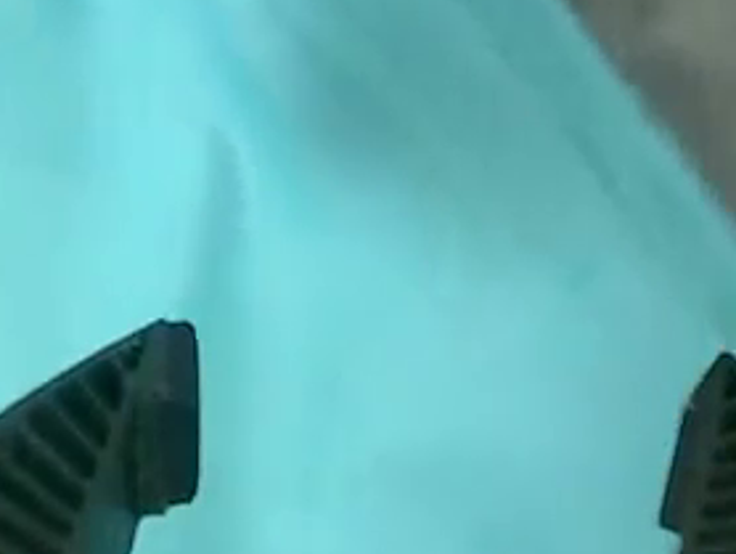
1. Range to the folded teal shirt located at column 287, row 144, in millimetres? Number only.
173
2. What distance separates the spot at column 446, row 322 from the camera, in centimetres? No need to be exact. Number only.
18
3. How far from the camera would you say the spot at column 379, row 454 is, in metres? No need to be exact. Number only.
0.18
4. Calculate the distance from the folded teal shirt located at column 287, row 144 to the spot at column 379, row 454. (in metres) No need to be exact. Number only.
0.05
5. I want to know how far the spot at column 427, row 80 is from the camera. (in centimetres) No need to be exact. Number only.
18
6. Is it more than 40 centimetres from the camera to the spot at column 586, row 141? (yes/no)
No
